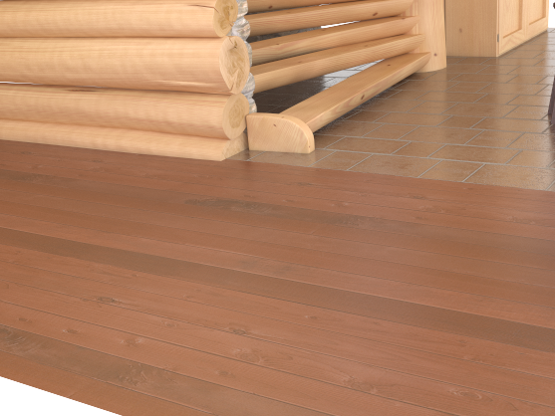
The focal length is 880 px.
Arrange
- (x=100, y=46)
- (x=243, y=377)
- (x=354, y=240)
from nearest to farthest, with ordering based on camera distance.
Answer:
(x=243, y=377) < (x=354, y=240) < (x=100, y=46)

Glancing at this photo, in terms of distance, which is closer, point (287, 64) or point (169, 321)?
point (169, 321)

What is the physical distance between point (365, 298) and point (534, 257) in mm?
931

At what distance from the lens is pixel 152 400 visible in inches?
133

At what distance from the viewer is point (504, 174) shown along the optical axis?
5.69 meters

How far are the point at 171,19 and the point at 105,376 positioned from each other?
3476 millimetres

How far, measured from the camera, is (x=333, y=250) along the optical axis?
470 cm

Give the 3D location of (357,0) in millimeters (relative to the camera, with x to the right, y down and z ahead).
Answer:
(789, -2063, 8877)

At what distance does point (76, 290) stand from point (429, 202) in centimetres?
215

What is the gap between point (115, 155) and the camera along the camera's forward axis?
690cm

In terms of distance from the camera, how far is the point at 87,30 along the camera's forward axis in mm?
6882

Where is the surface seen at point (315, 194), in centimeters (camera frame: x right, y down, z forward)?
(24, -8, 560)

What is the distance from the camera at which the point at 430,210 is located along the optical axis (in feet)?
16.9

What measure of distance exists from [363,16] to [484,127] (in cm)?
240

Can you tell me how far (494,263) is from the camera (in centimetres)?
438

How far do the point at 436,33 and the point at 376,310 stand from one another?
5627 millimetres

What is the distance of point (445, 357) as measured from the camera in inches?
139

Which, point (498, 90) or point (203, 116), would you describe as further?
point (498, 90)

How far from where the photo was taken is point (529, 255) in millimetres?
4442

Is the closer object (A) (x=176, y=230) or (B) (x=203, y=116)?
(A) (x=176, y=230)

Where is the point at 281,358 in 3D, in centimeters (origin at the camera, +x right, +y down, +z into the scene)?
(2, 62, 362)

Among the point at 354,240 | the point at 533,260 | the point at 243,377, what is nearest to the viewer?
the point at 243,377

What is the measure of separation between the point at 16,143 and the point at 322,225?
3579 millimetres
